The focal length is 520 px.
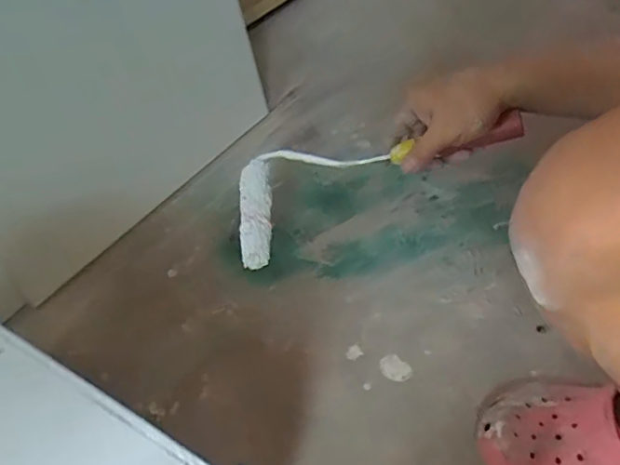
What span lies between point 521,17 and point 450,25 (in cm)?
23.6

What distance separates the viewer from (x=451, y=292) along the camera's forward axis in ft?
2.29

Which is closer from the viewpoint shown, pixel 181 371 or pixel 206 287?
pixel 181 371

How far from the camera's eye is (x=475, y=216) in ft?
2.59

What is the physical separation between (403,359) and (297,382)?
133 millimetres

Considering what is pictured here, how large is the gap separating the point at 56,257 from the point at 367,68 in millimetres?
811

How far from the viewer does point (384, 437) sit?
0.57m

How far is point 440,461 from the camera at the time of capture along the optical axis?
1.809ft

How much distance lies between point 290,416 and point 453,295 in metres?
0.27

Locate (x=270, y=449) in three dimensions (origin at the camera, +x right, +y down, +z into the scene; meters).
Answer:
(-0.042, 0.232, 0.555)

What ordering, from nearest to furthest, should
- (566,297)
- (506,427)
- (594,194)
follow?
(594,194) → (566,297) → (506,427)

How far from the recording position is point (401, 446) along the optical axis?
22.18 inches

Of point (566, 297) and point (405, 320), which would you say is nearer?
point (566, 297)

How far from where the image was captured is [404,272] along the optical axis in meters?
0.72

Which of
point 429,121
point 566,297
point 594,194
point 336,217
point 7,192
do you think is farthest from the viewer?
point 336,217

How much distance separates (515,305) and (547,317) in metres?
0.04

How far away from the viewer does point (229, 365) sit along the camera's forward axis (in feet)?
2.05

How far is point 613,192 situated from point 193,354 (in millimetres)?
509

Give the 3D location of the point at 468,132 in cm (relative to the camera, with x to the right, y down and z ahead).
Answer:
(13.7, -8.6, 44.8)

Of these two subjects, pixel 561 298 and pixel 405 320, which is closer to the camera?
pixel 561 298

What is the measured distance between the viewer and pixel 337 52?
1215mm

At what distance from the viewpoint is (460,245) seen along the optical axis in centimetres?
75.6

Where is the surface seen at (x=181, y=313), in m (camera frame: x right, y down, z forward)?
(-0.165, 0.105, 0.670)
